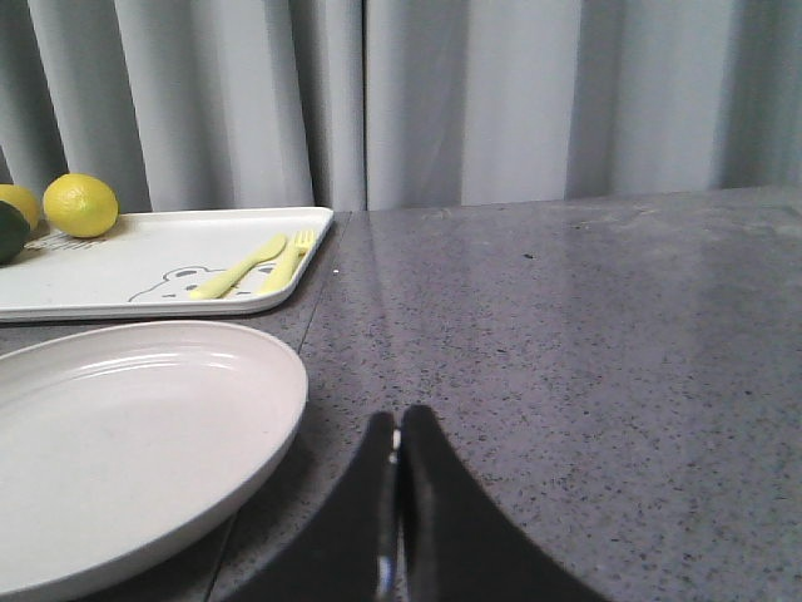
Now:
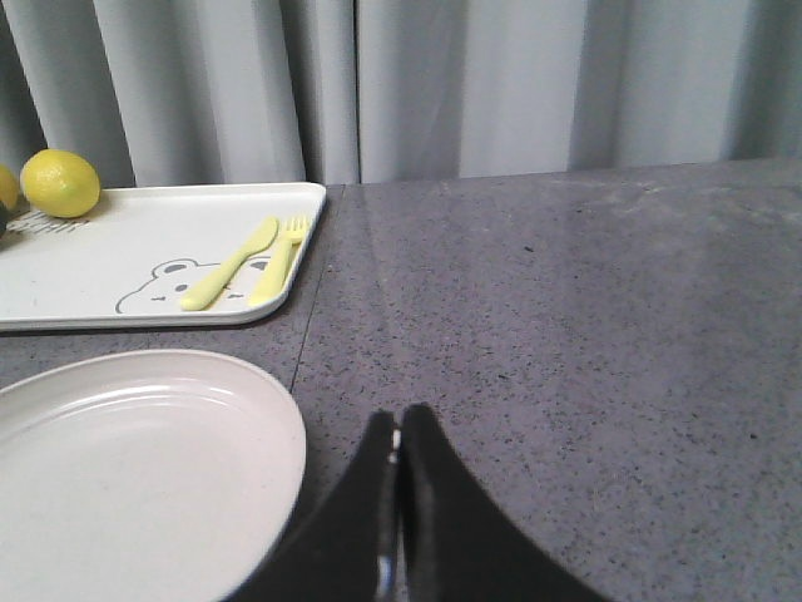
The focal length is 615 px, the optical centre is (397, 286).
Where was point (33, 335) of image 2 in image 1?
[46, 325]
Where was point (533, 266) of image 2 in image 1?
[532, 268]
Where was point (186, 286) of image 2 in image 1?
[195, 286]
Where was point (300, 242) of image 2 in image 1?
[306, 251]
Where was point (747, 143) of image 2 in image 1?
[737, 174]
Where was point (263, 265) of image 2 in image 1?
[270, 270]
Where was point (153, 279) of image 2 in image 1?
[164, 281]
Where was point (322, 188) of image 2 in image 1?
[329, 211]
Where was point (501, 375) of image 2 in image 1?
[500, 350]
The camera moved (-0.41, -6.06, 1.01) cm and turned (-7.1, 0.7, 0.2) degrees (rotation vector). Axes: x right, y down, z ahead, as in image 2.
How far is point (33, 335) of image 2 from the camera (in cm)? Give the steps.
Match in image 1: (46, 325)
Lens distortion: small
Without the rotation = (46, 325) rotated by (7.1, -0.7, -0.2) degrees = (36, 250)
Shift in y = 250 - 335 = -85 px
Pixels from centre = 250 - 286 = -36 px
Depth = (focal length × move down - pixels from centre × move ahead) / shift = (615 × (-6.06) - (-36) × 1.01) / (-85) = (-3726.9 - (-36.36)) / (-85) = -3690.54 / (-85) = 43.4 cm
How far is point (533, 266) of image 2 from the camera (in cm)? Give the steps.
Match in image 1: (532, 268)
Lens distortion: small
Without the rotation = (532, 268) rotated by (7.1, -0.7, -0.2) degrees = (525, 191)
Shift in y = 191 - 266 = -75 px
Pixels from centre = 191 - 286 = -95 px
Depth = (focal length × move down - pixels from centre × move ahead) / shift = (615 × (-6.06) - (-95) × 1.01) / (-75) = (-3726.9 - (-95.95)) / (-75) = -3630.95 / (-75) = 48.4 cm
